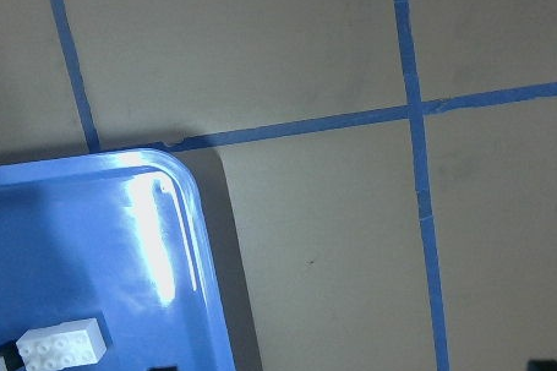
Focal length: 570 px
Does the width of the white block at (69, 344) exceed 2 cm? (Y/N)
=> Y
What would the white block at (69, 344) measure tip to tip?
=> approx. 6.8 cm
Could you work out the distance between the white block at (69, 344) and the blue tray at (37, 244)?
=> approx. 8.6 cm
